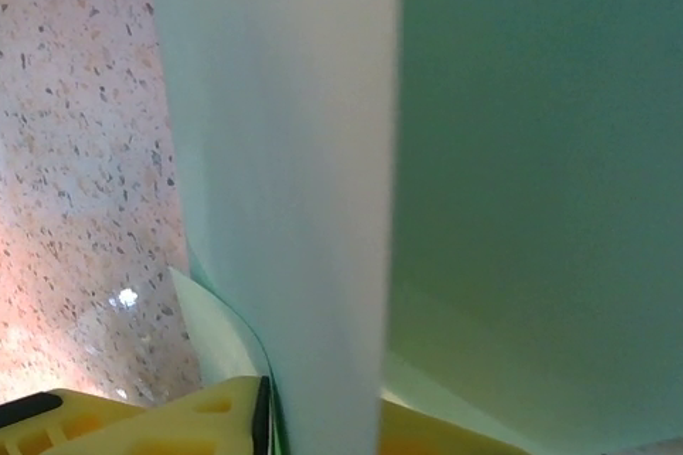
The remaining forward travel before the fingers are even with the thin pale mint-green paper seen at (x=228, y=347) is 3.2 cm.
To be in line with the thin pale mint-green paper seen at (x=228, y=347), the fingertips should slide 1.1 cm to the left.
